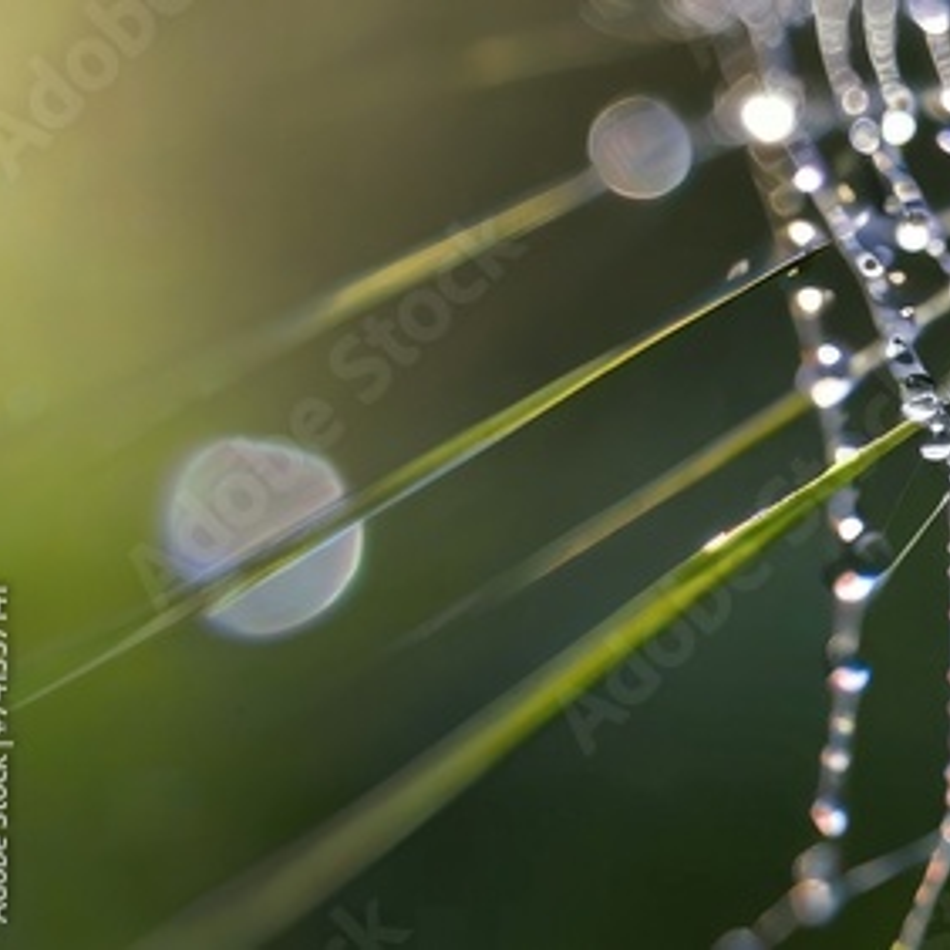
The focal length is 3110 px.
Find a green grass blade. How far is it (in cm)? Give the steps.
Position in the image: (402, 483)
Endpoints: (18, 705), (820, 247)
Apparent size = sqrt((820 - 18)**2 + (705 - 247)**2) = 924 px
Real size ~ 2.1 cm
Depth = focal length * real size / apparent size = 3110 * 2.1 / 924 = 7.1 cm
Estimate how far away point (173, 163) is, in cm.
10.8
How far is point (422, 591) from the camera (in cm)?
10.7
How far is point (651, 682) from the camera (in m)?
0.109
